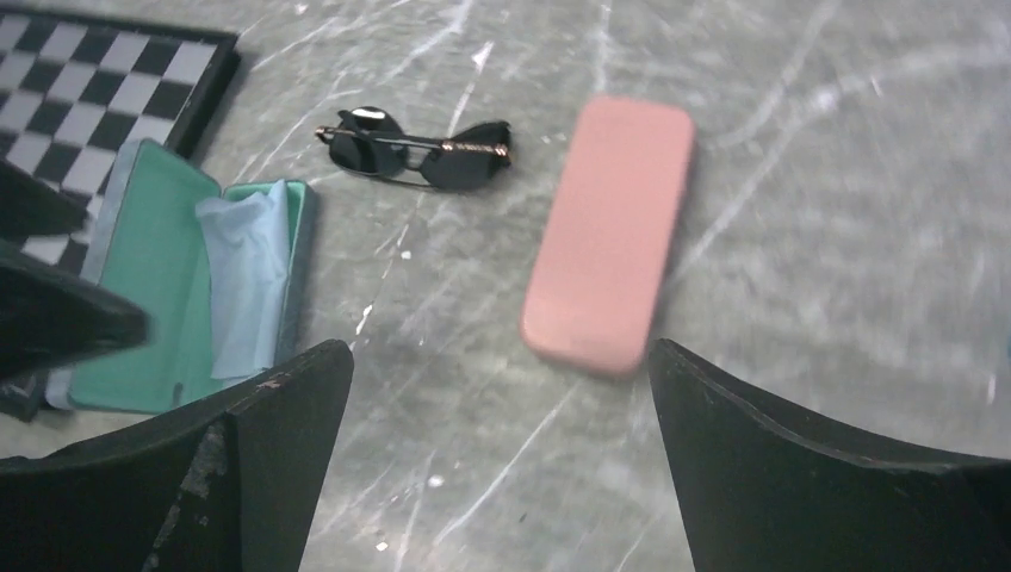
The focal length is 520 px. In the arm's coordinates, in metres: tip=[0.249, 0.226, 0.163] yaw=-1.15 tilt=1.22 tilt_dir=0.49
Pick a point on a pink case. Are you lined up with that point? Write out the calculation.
Pink case: at (608, 231)
Spot straight below the gripper: (559, 407)
Error right in the picture ≈ 0.033 m
Error up in the picture ≈ 0.091 m
Picture right, in the arm's axes = (cos(yaw), sin(yaw)) = (cos(-1.15), sin(-1.15)) = (0.408, -0.913)
Picture up, in the arm's axes = (-sin(yaw), cos(yaw)) = (0.913, 0.408)
Move = error right · picture right + error up · picture up = 0.033 · (0.408, -0.913) + 0.091 · (0.913, 0.408) = (0.097, 0.007) m
Goal = tip + move = (0.249, 0.226) + (0.097, 0.007) = (0.346, 0.233) m
Length of the move = √(0.097² + 0.007²) = 0.097 m
Lined up (within 0.02 m)? 0.097 ≥ 0.02, so no
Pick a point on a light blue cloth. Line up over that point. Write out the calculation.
Light blue cloth: at (243, 225)
Spot straight below the gripper: (559, 407)
Error right in the picture ≈ -0.213 m
Error up in the picture ≈ 0.125 m
Picture right, in the arm's axes = (cos(yaw), sin(yaw)) = (cos(-1.15), sin(-1.15)) = (0.408, -0.913)
Picture up, in the arm's axes = (-sin(yaw), cos(yaw)) = (0.913, 0.408)
Move = error right · picture right + error up · picture up = -0.213 · (0.408, -0.913) + 0.125 · (0.913, 0.408) = (0.027, 0.245) m
Goal = tip + move = (0.249, 0.226) + (0.027, 0.245) = (0.276, 0.471) m
Length of the move = √(0.027² + 0.245²) = 0.246 m
Lined up to begin with (within 0.02 m)? 0.246 ≥ 0.02, so no
